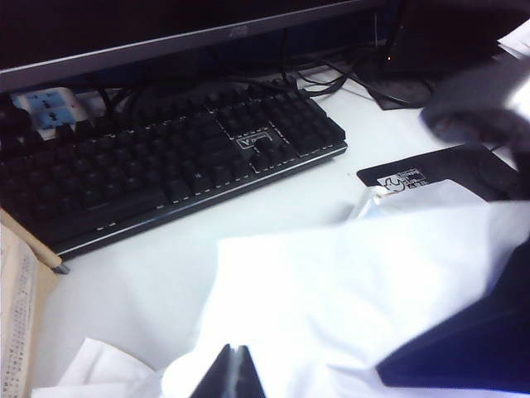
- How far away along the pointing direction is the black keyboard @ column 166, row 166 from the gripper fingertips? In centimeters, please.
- 28.1 cm
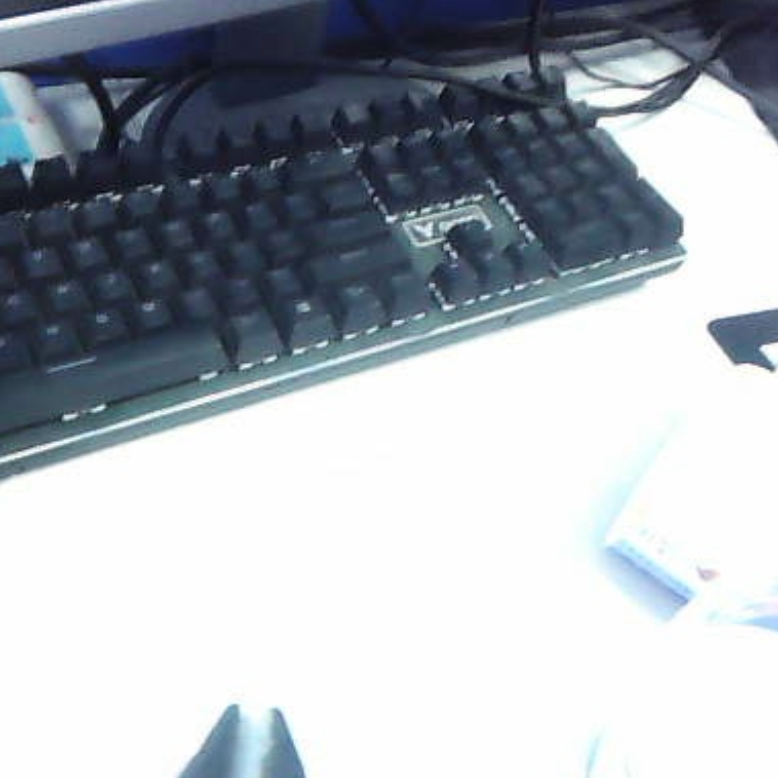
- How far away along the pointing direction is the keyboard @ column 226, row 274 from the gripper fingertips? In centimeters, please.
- 29.3 cm
